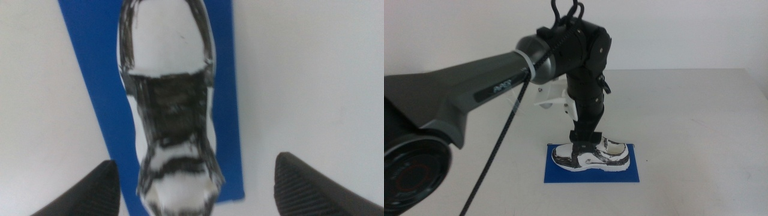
the spot at pixel column 158, row 95 distance from lens: 124mm.
camera depth of the spot at pixel column 150, row 118: 127mm.
the spot at pixel column 329, row 139 distance from lens: 212mm.
front-most of the mat at column 90, row 78, the shoe at column 171, row 108: The shoe.
measured distance the shoe at column 171, row 108 to the mat at column 90, row 78: 71mm.
the spot at pixel column 325, row 14 z distance from camera: 172mm.
